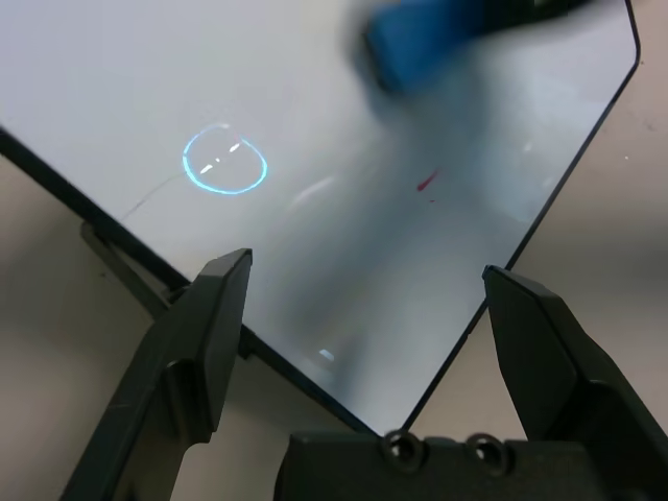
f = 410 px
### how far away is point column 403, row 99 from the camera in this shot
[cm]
19.3

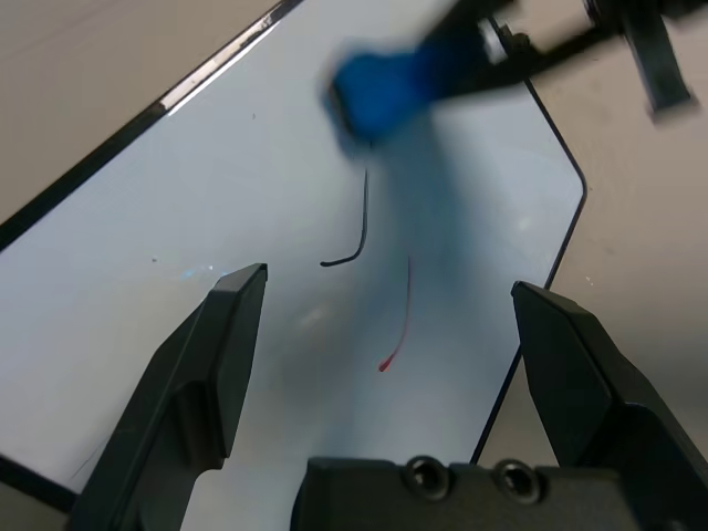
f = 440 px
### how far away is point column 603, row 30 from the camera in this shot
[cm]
15.8

